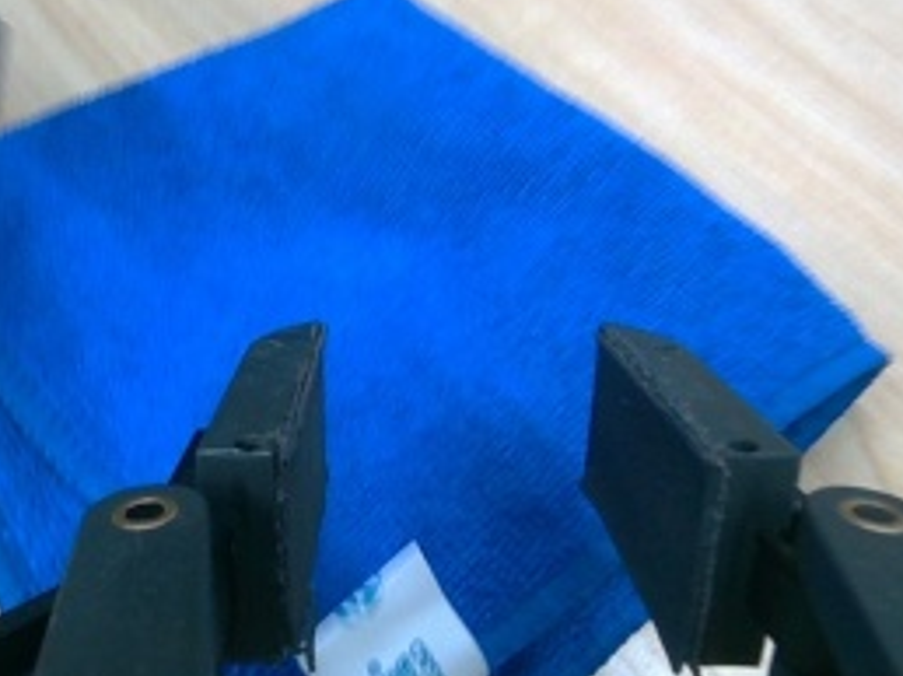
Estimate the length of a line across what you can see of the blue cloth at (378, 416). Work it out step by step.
True size ≈ 15.9 cm
Edge pixels: (57, 112), (617, 642)
Size in pixels = √((617 − 57)² + (642 − 112)²) = 771 px
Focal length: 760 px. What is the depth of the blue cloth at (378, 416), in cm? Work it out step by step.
Depth = focal length × true size / size in pixels = 760 × 15.9 / 771 = 15.7 cm
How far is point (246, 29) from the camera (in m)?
0.22
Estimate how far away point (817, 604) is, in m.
0.06
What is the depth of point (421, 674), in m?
0.11
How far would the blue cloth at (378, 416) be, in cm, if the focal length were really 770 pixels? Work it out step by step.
Depth = focal length × true size / size in pixels = 770 × 15.9 / 771 = 15.9 cm
